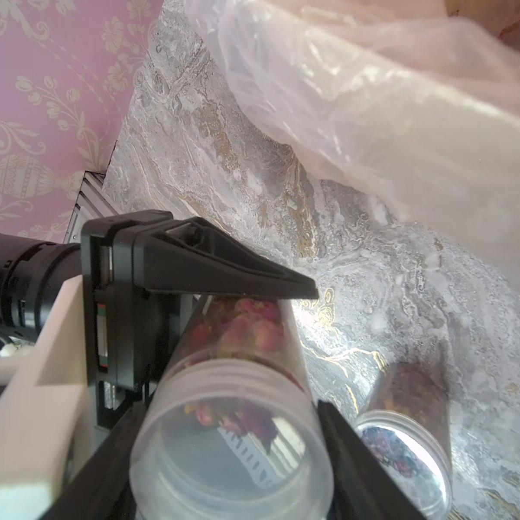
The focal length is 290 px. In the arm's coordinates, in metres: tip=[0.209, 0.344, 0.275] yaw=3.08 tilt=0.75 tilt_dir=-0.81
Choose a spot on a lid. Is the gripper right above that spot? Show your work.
Lid: pixel (399, 441)
Going straight down, the gripper lands at: (367, 311)
Offset right in the image ≈ 0.037 m
Offset up in the image ≈ -0.064 m
Image right, in the arm's axes = (cos(yaw), sin(yaw)) = (cos(3.08), sin(3.08)) = (-0.998, 0.062)
Image up, in the arm's axes = (-sin(yaw), cos(yaw)) = (-0.062, -0.998)
Move = offset right × image right + offset up × image up = 0.037 × (-0.998, 0.062) + (-0.064) × (-0.062, -0.998) = (-0.033, 0.066) m
Target = tip + move = (0.209, 0.344) + (-0.033, 0.066) = (0.176, 0.410) m
Length of the move = √((-0.033)² + 0.066²) = 0.074 m
Lined up (within 0.02 m)? 0.074 ≥ 0.02, so no
